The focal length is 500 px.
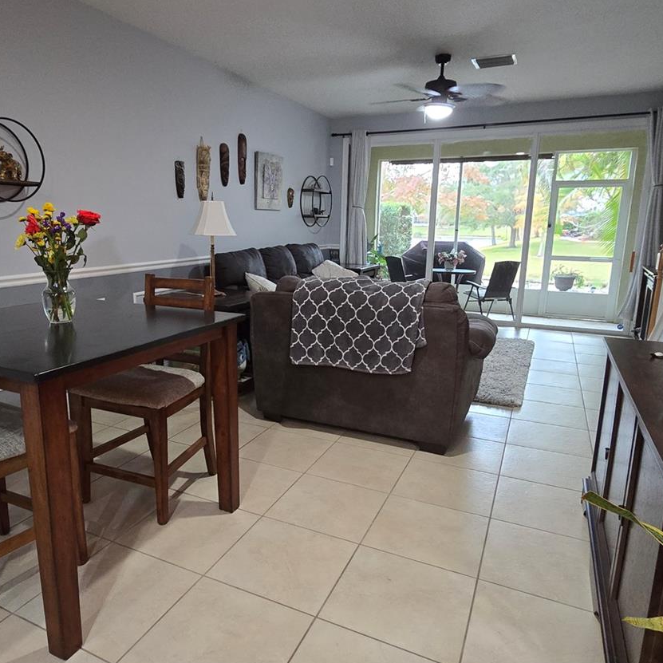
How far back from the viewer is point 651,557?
1.20m

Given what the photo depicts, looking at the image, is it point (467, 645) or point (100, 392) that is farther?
point (100, 392)

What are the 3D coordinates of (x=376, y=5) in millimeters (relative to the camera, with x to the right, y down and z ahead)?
(282, -2111, 3275)

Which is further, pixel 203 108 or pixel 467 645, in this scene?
pixel 203 108

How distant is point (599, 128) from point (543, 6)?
311 cm

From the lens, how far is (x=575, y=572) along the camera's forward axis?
6.42ft

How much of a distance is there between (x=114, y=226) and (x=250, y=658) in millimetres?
2962

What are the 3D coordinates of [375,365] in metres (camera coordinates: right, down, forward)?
(0.22, 0.18, 2.73)

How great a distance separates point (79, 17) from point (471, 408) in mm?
3647

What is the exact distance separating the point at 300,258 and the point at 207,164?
173 cm

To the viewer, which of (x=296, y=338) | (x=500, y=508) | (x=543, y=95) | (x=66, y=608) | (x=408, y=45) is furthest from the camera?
(x=543, y=95)

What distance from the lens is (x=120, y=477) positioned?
2.02m

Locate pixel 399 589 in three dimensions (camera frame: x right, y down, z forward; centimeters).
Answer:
(23, 90, 180)

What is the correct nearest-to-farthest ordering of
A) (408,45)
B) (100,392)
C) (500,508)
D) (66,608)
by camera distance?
1. (66,608)
2. (100,392)
3. (500,508)
4. (408,45)

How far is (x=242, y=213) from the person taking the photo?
517cm

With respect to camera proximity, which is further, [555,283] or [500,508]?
[555,283]

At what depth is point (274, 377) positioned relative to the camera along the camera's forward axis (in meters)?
3.06

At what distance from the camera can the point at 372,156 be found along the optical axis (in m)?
7.38

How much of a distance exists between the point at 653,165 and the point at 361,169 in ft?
10.8

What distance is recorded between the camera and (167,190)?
397 cm

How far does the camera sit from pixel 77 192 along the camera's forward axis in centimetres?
315

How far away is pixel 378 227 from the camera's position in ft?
24.8

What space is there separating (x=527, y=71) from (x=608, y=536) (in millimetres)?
4425
